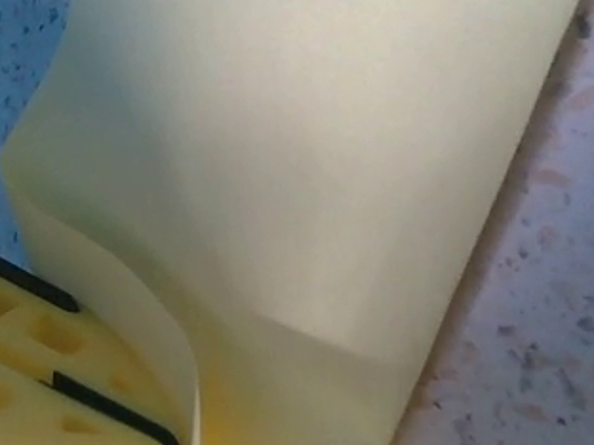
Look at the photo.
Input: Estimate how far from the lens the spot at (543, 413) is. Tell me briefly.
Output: 86 mm or so.
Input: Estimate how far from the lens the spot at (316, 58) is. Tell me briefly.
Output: 105 mm or so.
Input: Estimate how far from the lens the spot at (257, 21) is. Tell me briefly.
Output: 112 mm or so.
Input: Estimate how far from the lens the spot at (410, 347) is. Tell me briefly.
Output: 98 mm or so.
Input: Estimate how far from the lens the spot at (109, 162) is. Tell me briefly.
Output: 139 mm or so.
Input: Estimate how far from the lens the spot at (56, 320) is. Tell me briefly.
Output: 121 mm or so.
